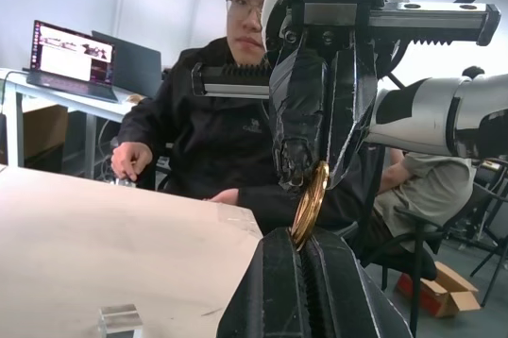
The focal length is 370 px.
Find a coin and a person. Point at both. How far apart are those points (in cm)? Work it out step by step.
Coin: pixel (309, 205), depth: about 8.6 cm
Person: pixel (208, 130), depth: about 89.6 cm
Difference in the image plane: about 25.0 cm
Depth difference = 89.6 - 8.6 = 81.0 cm
Total distance = sqrt(difference in the image plane^2 + depth difference^2) = sqrt(25.0^2 + 81.0^2) = 84.8 cm
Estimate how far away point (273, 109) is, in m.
0.113
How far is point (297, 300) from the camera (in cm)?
6.5
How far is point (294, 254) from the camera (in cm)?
7.9
